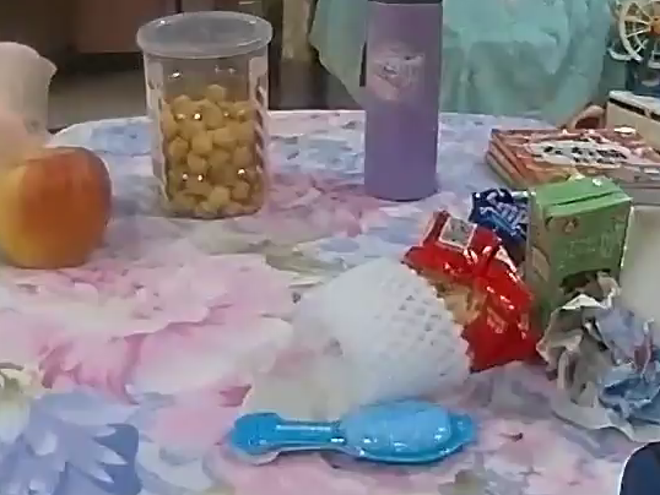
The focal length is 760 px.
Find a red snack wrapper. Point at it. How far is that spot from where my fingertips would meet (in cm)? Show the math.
Where the fingertips would meet: at (301, 431), depth ≈ 13.1 cm
Red snack wrapper: at (459, 254), depth ≈ 37.5 cm
Ahead = object depth - fingertip depth = 37.5 - 13.1 = 24.4 cm
Right of the fingertips ≈ 7.9 cm
Down from the fingertips ≈ -2.4 cm
Distance = √(ahead² + right² + down²) = √(24.4² + 7.9² + (-2.4)²) = 25.8 cm
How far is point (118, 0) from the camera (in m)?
3.769
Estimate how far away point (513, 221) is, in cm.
48.3
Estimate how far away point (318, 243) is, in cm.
54.7
